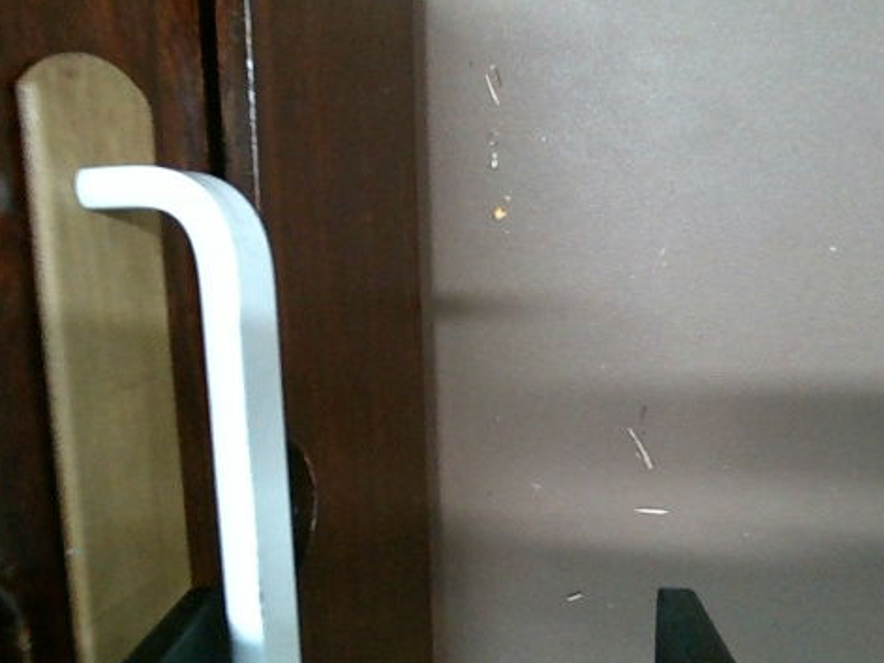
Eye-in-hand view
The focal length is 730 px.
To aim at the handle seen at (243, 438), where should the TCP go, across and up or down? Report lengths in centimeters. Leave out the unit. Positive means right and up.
[-3.3, 4.6]
